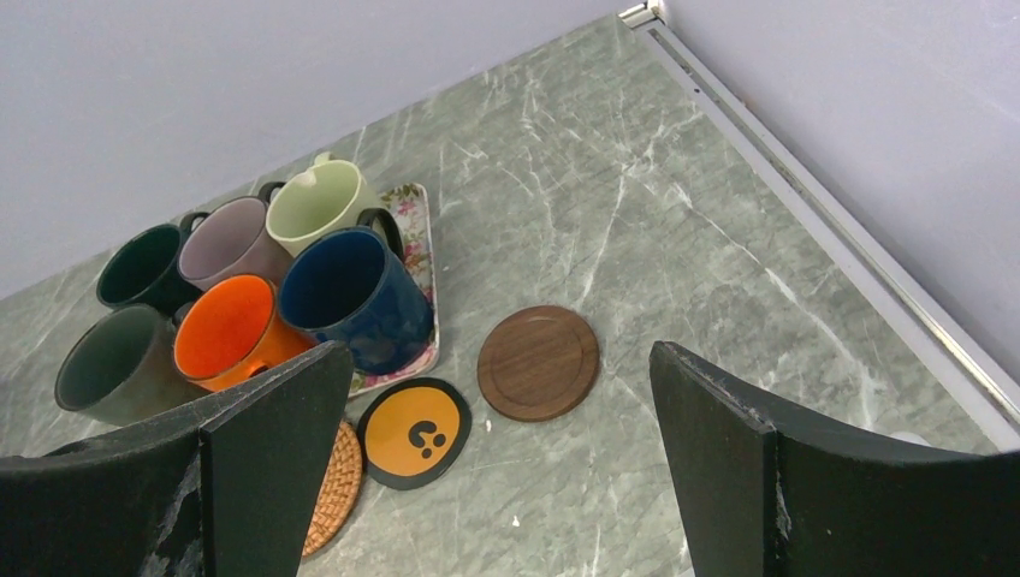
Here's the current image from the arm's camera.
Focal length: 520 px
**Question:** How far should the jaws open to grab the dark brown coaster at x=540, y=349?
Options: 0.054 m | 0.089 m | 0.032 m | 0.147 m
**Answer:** 0.089 m

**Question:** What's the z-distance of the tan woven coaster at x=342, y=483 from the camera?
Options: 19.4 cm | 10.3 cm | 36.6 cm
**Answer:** 36.6 cm

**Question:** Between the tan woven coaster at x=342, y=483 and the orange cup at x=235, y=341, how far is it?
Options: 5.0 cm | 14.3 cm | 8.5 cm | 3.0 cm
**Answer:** 14.3 cm

